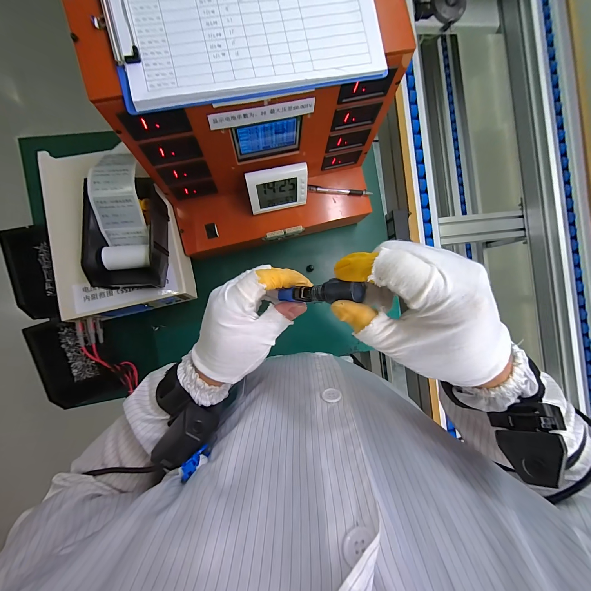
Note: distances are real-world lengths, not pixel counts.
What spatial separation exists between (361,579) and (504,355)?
15.2 cm

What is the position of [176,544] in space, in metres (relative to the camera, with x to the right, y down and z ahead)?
(-0.074, 0.155, 0.159)

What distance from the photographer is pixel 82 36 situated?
0.939 ft

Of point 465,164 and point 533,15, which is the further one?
point 465,164

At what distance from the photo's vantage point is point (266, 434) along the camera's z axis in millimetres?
223

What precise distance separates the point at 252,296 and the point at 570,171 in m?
0.987

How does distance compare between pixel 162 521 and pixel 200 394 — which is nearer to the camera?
pixel 162 521

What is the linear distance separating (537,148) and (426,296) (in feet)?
3.134

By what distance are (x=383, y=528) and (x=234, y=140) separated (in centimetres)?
47.9

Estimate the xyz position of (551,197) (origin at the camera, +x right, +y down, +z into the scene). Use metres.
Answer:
(0.716, -0.275, 0.716)

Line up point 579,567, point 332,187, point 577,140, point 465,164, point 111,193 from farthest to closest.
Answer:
point 465,164, point 577,140, point 332,187, point 111,193, point 579,567

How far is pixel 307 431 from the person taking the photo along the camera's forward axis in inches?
8.81

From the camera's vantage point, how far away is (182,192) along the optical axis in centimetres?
48.1

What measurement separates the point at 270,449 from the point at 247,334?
96 millimetres

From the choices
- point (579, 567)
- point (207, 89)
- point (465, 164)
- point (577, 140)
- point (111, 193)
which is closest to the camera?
point (579, 567)

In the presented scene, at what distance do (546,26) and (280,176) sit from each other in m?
0.936

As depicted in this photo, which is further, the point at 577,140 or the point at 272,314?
the point at 577,140

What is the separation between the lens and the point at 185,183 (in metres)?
0.459

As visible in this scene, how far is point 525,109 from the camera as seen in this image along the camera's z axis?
743mm

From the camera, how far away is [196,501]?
0.173 metres

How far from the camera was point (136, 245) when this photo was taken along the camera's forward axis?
0.452m

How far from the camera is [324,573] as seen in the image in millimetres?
139

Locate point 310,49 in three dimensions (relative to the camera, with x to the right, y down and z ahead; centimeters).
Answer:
(1.8, -29.5, 30.6)
